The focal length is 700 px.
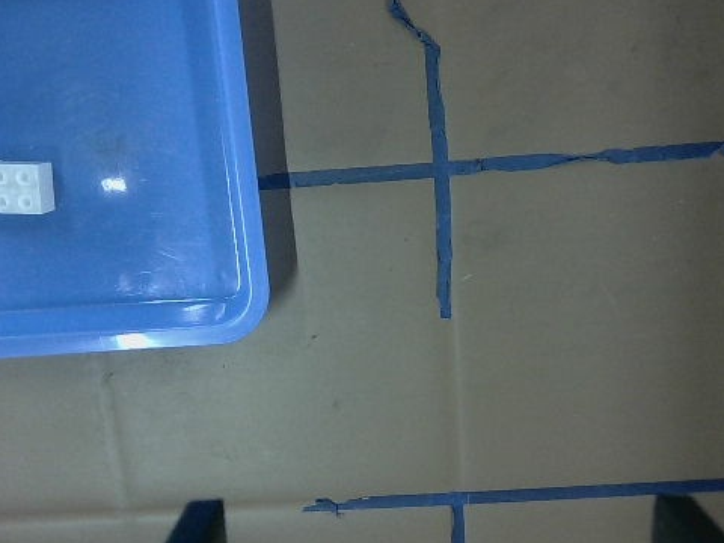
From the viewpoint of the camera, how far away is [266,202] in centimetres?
46.6

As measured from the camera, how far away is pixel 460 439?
500 mm

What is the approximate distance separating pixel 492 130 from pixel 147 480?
0.35 meters

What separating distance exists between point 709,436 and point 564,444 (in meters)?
0.10

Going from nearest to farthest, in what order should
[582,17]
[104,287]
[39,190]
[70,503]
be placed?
[582,17]
[39,190]
[104,287]
[70,503]

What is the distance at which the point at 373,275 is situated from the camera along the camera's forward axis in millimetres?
474

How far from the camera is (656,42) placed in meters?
0.43

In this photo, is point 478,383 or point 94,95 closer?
point 94,95

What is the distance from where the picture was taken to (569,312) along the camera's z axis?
1.548 ft

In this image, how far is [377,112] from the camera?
17.60 inches

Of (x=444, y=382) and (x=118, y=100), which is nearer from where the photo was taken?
(x=118, y=100)

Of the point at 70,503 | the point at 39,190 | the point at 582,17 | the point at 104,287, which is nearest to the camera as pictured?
the point at 582,17

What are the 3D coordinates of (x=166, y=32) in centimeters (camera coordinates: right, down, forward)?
(-12.3, -15.1, 44.3)

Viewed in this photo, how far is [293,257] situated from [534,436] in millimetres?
212

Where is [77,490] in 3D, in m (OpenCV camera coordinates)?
(-0.211, 0.163, 0.530)

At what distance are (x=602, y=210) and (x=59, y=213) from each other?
36.1cm

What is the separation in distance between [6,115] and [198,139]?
127mm

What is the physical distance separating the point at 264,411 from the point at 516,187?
0.23 m

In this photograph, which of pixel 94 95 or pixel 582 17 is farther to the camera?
pixel 94 95

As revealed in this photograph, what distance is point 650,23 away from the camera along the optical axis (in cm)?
42.4

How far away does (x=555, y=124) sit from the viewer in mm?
442

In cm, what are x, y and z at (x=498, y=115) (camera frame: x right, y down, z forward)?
(8.7, -9.9, 44.3)

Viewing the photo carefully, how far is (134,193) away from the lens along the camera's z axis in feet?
1.54
